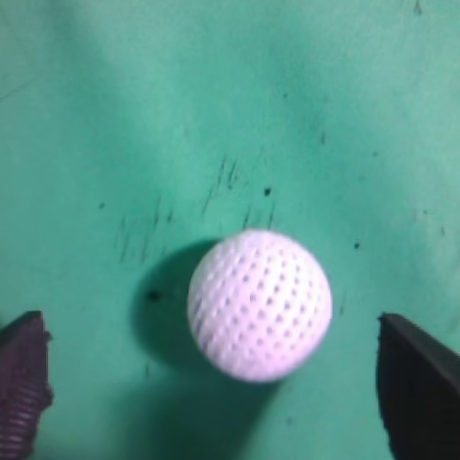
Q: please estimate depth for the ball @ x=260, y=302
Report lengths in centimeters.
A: 13.3 cm
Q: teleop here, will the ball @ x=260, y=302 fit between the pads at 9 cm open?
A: yes
